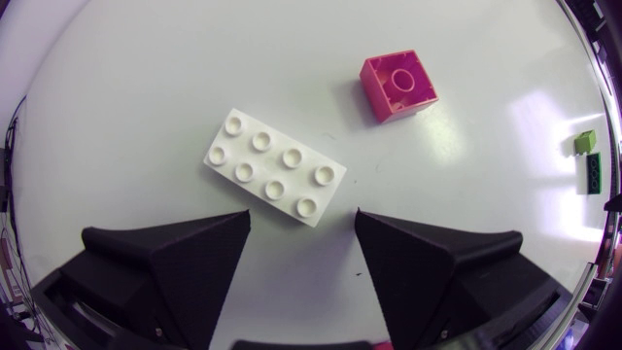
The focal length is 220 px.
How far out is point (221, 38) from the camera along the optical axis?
0.13 metres

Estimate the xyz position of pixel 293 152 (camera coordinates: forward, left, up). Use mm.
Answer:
(100, 3, 3)

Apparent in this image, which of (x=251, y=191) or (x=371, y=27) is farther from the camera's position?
(x=371, y=27)

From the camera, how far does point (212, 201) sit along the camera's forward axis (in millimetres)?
119

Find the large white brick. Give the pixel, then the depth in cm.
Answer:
[275, 167], 10.0 cm

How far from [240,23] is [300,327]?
0.20 meters

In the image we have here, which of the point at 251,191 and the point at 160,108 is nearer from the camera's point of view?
the point at 251,191

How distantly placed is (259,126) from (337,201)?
0.06 m

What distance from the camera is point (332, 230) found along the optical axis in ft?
0.37

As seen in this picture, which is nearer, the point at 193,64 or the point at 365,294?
the point at 365,294

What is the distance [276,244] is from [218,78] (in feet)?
0.35

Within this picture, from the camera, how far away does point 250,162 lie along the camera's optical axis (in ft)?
0.32

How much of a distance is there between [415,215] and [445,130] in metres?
0.06

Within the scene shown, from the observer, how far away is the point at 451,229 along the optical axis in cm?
6.0

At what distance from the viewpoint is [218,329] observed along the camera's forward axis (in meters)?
0.11

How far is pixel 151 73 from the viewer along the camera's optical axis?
13.1 cm

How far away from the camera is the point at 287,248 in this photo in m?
0.11

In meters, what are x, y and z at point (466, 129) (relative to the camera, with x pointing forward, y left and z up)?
(0.115, -0.109, 0.019)

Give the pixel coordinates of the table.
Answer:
(136, 87)
